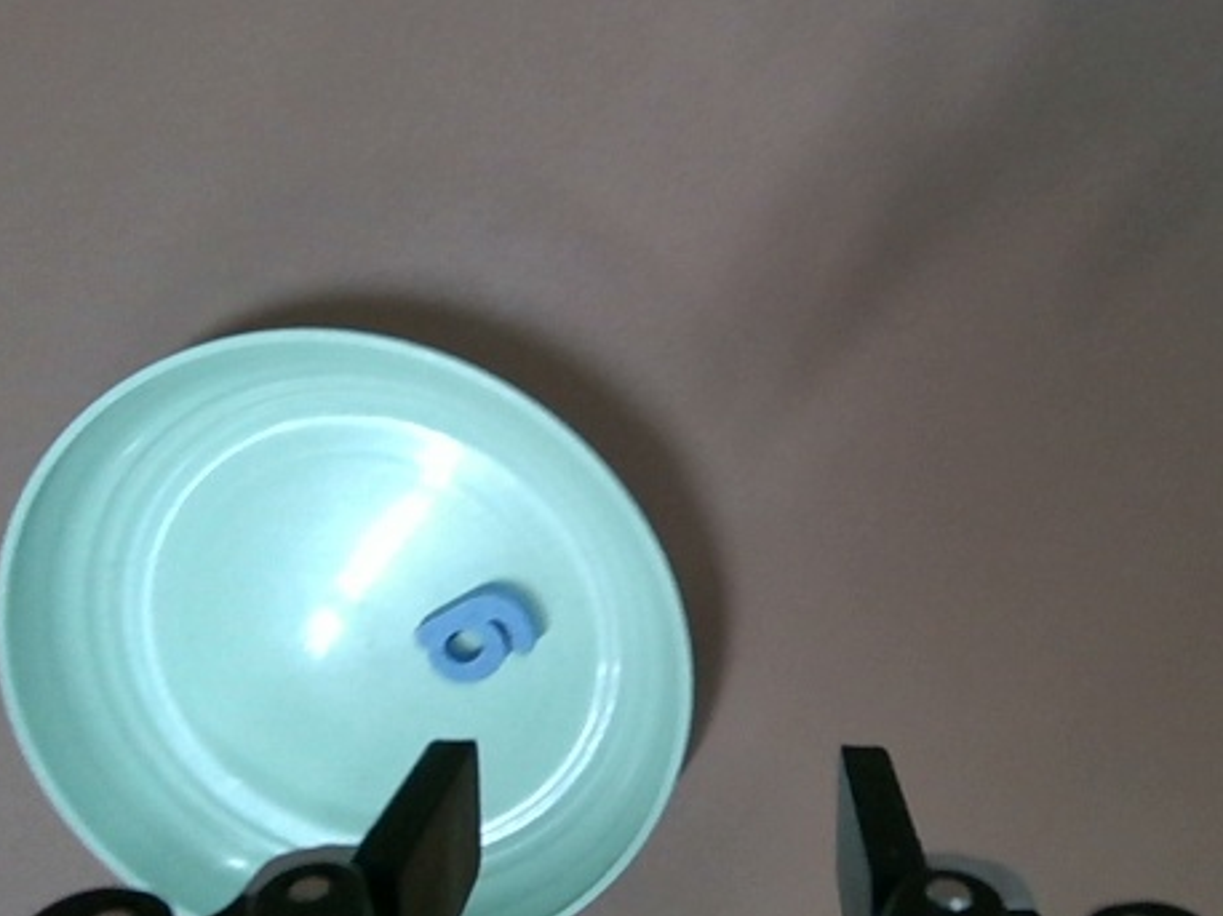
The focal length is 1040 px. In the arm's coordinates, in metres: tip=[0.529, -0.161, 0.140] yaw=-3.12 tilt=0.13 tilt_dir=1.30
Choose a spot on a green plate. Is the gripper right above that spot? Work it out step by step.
Green plate: at (228, 554)
Going straight down, the gripper lands at: (704, 537)
Error right in the image ≈ -0.143 m
Error up in the image ≈ -0.002 m
Image right, in the arm's axes = (cos(yaw), sin(yaw)) = (cos(-3.12), sin(-3.12)) = (-1.000, -0.022)
Image up, in the arm's axes = (-sin(yaw), cos(yaw)) = (0.022, -1.000)
Move = error right × image right + error up × image up = -0.143 × (-1.000, -0.022) + (-0.002) × (0.022, -1.000) = (0.143, 0.005) m
Goal = tip + move = (0.529, -0.161) + (0.143, 0.005) = (0.672, -0.156) m
Length of the move = √(0.143² + 0.005²) = 0.143 m
Lined up (within 0.02 m)? 0.143 ≥ 0.02, so no
